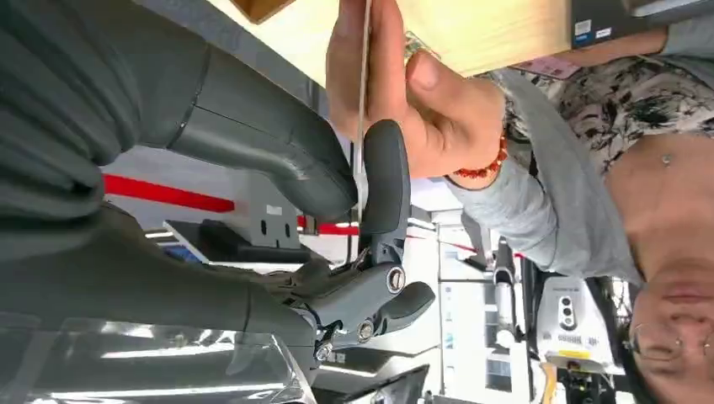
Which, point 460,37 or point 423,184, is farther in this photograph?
point 423,184

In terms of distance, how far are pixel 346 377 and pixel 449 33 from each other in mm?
5829

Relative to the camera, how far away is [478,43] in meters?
0.49

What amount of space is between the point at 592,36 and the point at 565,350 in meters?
1.47

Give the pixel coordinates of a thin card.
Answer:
(359, 157)

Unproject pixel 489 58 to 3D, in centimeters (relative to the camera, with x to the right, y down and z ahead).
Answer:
(18.9, -20.9, 51.8)

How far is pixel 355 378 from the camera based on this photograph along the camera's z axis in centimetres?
545.2

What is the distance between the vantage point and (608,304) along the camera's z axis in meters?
1.47

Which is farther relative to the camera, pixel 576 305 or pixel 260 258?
pixel 576 305

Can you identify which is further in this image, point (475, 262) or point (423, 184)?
point (423, 184)

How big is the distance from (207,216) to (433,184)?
143.10 inches

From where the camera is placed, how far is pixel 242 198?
116.2 centimetres

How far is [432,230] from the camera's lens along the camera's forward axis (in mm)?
5825

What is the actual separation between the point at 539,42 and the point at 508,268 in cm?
153.3

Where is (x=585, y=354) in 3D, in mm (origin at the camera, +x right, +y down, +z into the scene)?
(937, 619, 1483)

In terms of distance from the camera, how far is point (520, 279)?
1.73m

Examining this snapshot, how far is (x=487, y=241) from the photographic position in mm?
3549

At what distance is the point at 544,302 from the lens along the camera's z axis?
157.9 centimetres
